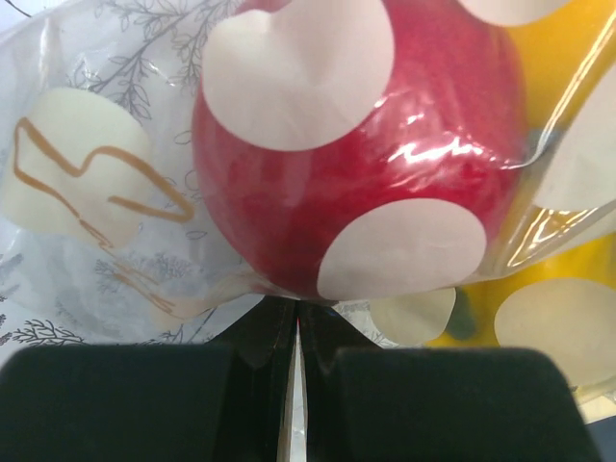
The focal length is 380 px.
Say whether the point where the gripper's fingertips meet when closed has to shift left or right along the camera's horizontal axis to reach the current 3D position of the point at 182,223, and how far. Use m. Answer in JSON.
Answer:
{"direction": "left", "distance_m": 0.037}

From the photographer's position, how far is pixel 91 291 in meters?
0.124

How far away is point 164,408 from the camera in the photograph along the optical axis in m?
0.030

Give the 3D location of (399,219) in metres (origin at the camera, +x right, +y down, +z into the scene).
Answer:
(0.021, -0.003, 0.079)

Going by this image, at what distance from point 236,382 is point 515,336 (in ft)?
0.398

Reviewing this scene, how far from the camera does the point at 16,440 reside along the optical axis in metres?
0.029

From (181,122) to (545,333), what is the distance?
5.30 inches

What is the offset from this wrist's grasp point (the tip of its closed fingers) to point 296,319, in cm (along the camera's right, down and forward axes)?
(0.0, 0.5, -4.6)

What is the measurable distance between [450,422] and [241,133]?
61 millimetres

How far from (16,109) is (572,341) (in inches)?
7.07

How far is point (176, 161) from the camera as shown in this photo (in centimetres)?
11.6

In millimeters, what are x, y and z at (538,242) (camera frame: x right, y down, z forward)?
(63, 2, 99)

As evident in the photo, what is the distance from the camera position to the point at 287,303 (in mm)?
106

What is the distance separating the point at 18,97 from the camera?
0.096 m

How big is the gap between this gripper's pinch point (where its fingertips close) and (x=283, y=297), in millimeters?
40

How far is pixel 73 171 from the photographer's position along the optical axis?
10.5 centimetres

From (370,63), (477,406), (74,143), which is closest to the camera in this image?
(477,406)

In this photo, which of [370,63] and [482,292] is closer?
[370,63]

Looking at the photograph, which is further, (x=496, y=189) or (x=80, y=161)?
(x=80, y=161)

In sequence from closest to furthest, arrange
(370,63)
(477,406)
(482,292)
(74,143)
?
(477,406) → (370,63) → (74,143) → (482,292)

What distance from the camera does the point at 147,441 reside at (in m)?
0.029

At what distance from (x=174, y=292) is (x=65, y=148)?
0.056 meters

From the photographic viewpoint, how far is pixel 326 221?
78 mm

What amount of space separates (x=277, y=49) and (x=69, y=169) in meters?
0.072

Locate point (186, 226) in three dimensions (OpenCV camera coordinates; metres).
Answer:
(-0.037, -0.003, 0.122)
